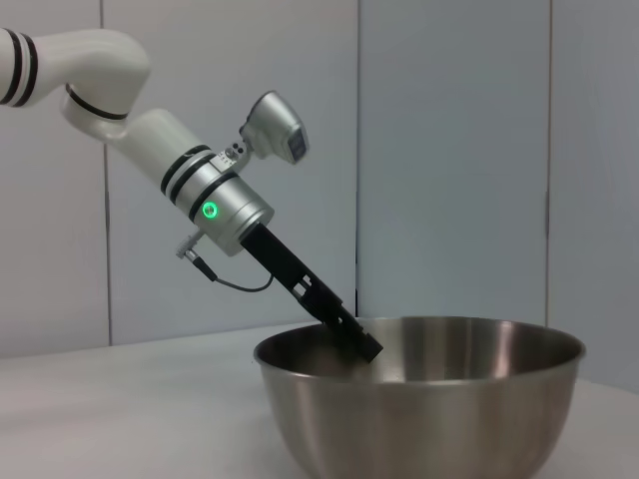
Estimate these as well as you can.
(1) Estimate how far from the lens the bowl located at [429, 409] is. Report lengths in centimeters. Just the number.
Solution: 31.0
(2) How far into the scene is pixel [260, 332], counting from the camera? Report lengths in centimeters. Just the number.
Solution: 88.4
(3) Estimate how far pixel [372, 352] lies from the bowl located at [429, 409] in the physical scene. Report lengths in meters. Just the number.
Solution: 0.173
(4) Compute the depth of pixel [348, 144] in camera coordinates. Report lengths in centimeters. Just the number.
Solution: 98.7
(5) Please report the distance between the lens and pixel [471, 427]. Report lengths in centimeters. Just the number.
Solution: 31.3
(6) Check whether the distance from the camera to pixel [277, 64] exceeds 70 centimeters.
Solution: yes
